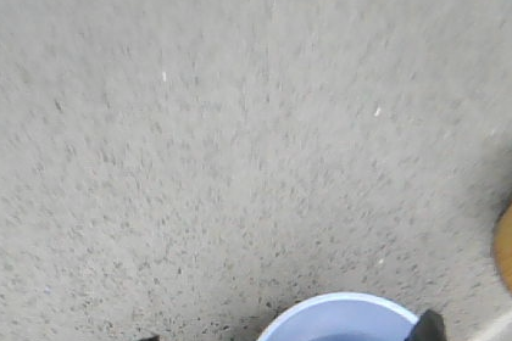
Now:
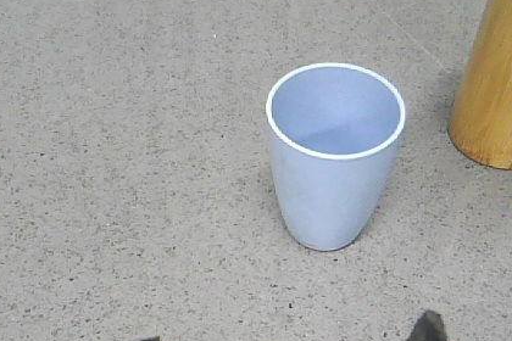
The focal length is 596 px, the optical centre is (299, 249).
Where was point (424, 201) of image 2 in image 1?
out of view
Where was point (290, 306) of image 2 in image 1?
out of view
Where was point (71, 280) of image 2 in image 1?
out of view
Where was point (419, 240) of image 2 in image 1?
out of view
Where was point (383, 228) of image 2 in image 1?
out of view
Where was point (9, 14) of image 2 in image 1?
out of view
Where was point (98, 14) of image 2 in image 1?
out of view
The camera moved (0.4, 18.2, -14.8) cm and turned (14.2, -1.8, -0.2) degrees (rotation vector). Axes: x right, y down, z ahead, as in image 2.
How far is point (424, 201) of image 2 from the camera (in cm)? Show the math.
Match in image 1: out of view, so can't triangulate
Depth ≈ 43.4 cm
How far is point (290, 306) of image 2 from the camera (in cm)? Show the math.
Match in image 1: out of view, so can't triangulate
Depth ≈ 38.0 cm
